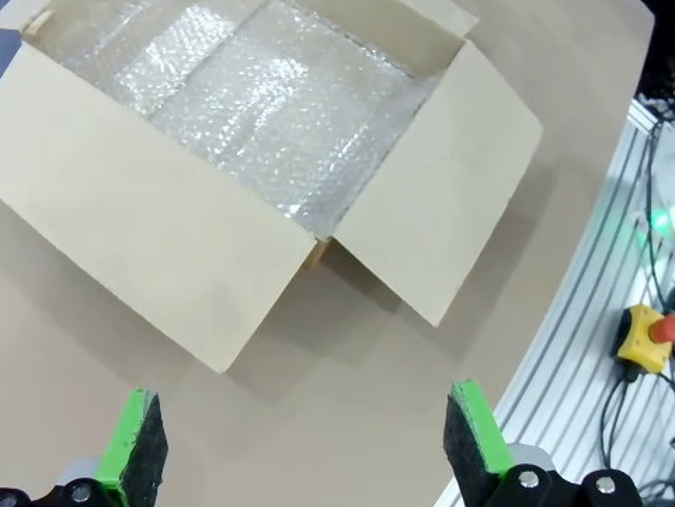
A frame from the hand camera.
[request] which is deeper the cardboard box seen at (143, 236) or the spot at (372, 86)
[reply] the spot at (372, 86)
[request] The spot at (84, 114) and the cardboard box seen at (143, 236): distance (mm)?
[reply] 123 mm
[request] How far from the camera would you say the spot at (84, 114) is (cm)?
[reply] 38.6 cm
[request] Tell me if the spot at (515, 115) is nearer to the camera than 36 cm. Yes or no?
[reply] no
